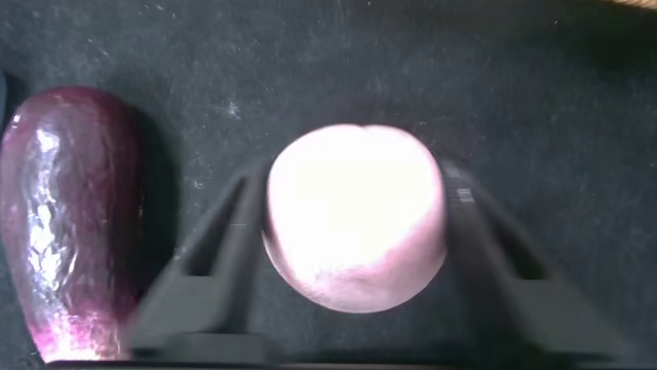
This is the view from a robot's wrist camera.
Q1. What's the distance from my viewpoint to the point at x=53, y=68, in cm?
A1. 14.2 cm.

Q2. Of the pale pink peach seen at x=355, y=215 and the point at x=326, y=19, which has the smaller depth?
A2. The pale pink peach seen at x=355, y=215.

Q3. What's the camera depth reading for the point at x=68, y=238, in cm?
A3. 12.0 cm.

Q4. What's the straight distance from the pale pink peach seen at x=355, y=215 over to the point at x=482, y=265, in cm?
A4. 3.7 cm.

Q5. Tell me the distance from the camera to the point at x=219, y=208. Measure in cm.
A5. 10.0 cm.

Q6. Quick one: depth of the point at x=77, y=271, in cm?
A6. 12.4 cm.

